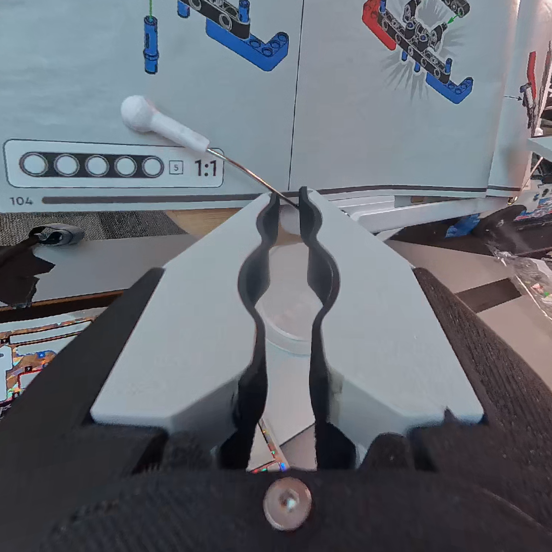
Query: Report the depth value at pixel (343, 185).
A: 11 inches
B: 7 inches
Result: B
Query: Report the depth value at pixel (149, 31).
A: 2 inches
B: 9 inches
C: 4 inches
Result: C
Query: Report the depth value at pixel (165, 153).
A: 5 inches
B: 8 inches
Result: A
Query: Report the depth value at pixel (200, 331).
A: 3 inches
B: 14 inches
C: 2 inches
D: 7 inches
Result: A
Query: Report the depth value at pixel (19, 156).
A: 4 inches
B: 2 inches
Result: A
Query: Report the depth value at pixel (14, 186).
A: 27 inches
B: 15 inches
C: 4 inches
D: 8 inches
Result: C
Query: Report the point-to-point distance between pixel (149, 31) and pixel (14, 186).
A: 7 inches
B: 2 inches
C: 4 inches
D: 1 inch
Result: B
Query: How far does pixel (348, 300) lie from the point of view of this shot?
A: 11 inches
B: 6 inches
C: 3 inches
Result: C
